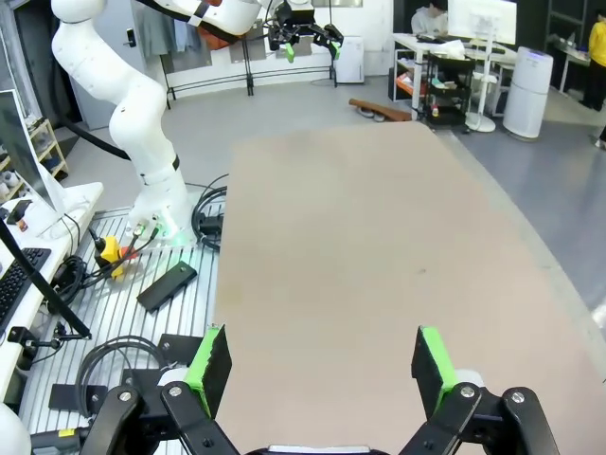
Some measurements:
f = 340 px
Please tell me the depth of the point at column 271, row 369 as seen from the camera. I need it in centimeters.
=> 46.0 cm.
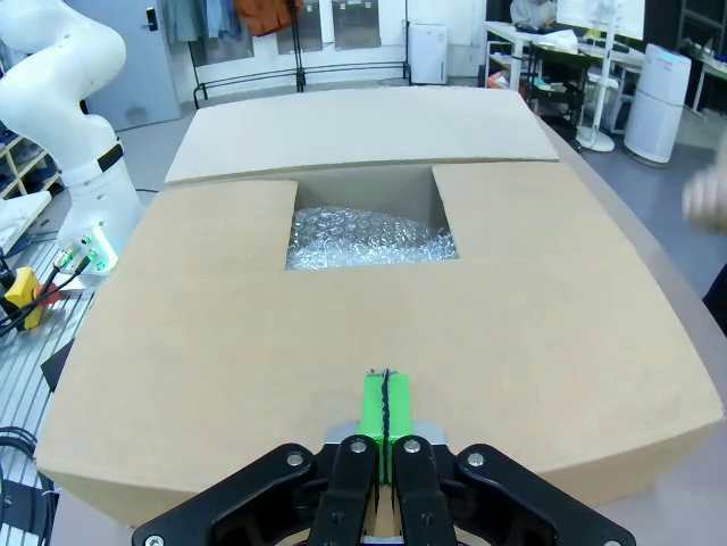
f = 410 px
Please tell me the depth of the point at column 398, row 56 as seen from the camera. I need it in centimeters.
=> 357.2 cm.
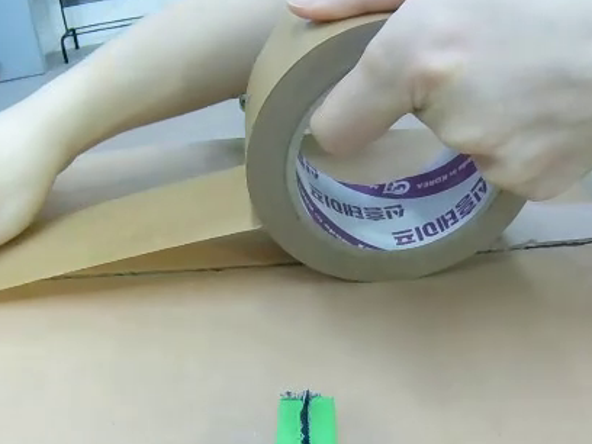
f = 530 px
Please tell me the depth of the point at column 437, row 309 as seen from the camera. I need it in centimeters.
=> 20.1 cm.
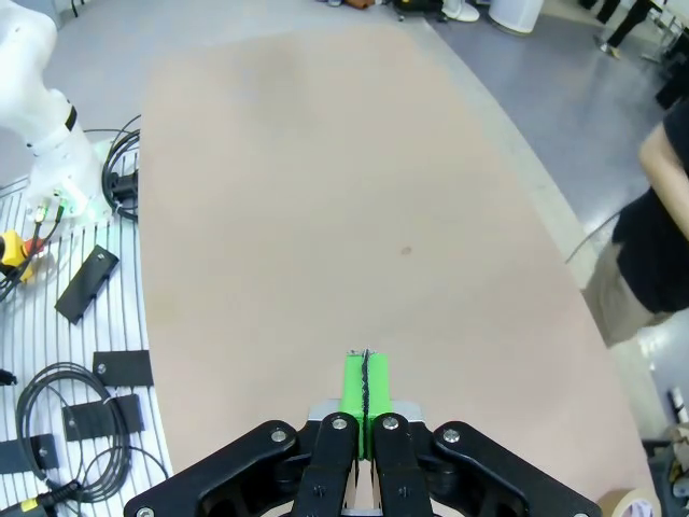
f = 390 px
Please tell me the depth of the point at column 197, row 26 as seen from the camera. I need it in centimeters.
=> 226.3 cm.
